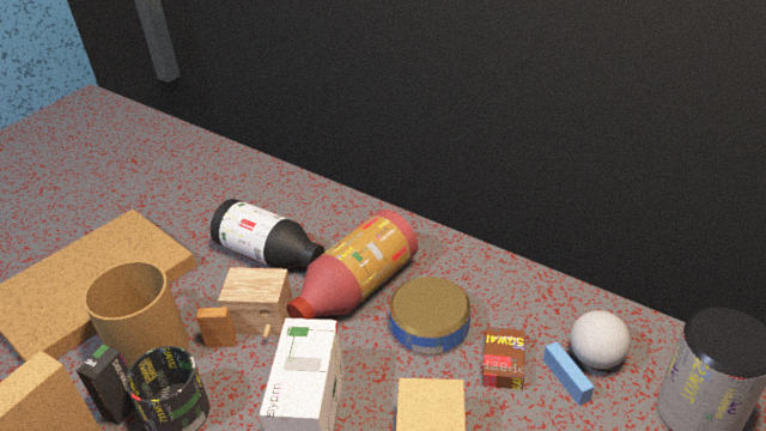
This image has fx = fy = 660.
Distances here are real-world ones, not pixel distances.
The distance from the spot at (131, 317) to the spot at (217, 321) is 8.9cm.
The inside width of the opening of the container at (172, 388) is 5.8cm.
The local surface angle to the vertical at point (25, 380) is 90 degrees.
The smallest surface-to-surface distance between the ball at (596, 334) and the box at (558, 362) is 0.8cm.
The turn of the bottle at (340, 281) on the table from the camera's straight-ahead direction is 43 degrees.
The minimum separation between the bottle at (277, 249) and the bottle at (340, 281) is 1.1cm.
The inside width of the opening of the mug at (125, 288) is 7.4cm.
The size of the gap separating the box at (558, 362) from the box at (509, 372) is 2.0cm.
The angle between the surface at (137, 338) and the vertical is 0 degrees.
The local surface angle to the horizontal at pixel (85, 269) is 0 degrees.
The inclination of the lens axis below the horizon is 40 degrees.
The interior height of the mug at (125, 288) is 8.8cm.
